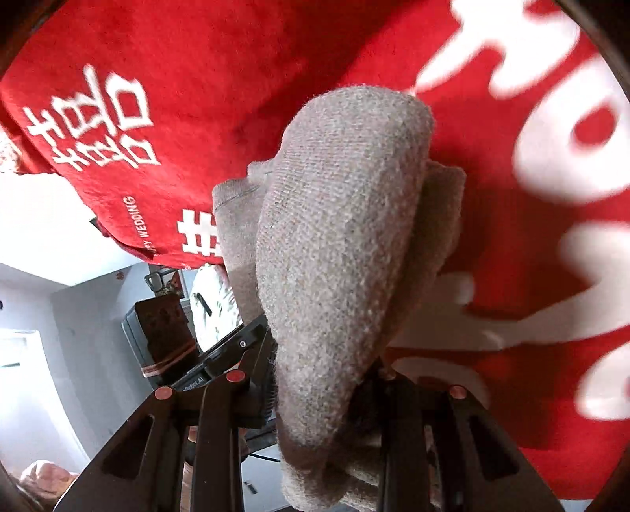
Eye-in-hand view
In this picture, how far from the camera is the spot at pixel [505, 383]?
(1) 19.7 in (2) 4.7 in (3) 9.6 in
=> (2)
How far is the spot at pixel [165, 350] from where the picture was taken?
(1) 20.1 in (2) 32.3 in (3) 7.8 in (4) 12.5 in
=> (3)
Is the distance from the camera to the spot at pixel [119, 156] greater than the distance to the spot at pixel [397, 82]?
(1) No (2) Yes
=> (2)
Is the distance from the camera to the spot at pixel [312, 83] greater than the distance to the spot at pixel [205, 301]?
(1) Yes (2) No
=> (2)
I want to know how far the spot at pixel [173, 171] is from the camera.
(1) 7.1 in (2) 14.5 in (3) 3.4 in (4) 29.7 in
=> (2)
How far apart are the spot at pixel [397, 82] and the spot at pixel [312, 83] in real space, point to point?
(1) 6.7 in (2) 3.7 in
=> (2)
